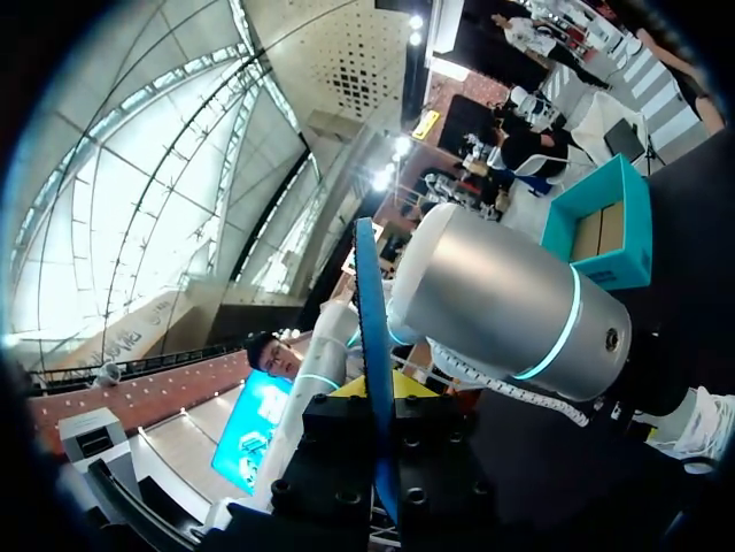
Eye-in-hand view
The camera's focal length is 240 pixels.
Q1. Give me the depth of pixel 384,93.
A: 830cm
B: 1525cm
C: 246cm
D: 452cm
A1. D

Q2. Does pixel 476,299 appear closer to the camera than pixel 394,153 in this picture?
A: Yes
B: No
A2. A

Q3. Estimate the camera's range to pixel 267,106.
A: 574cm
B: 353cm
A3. B

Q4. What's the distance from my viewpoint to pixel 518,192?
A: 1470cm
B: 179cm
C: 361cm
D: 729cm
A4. C

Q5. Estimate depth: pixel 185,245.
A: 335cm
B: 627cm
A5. A

